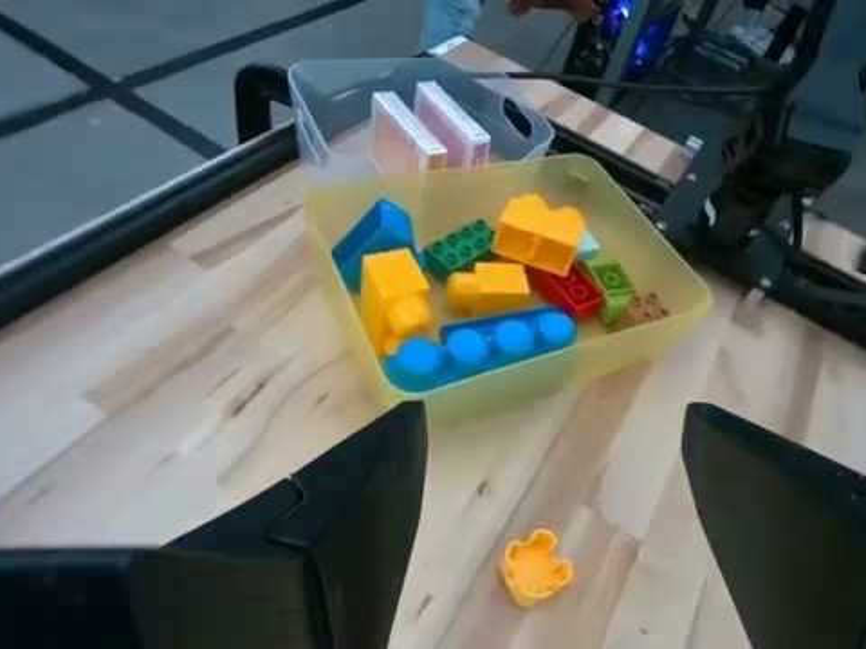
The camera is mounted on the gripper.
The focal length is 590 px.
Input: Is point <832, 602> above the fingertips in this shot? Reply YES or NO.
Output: NO
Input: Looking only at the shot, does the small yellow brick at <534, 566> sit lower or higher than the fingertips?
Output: lower
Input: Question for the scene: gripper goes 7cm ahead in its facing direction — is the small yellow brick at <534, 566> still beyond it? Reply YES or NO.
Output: YES
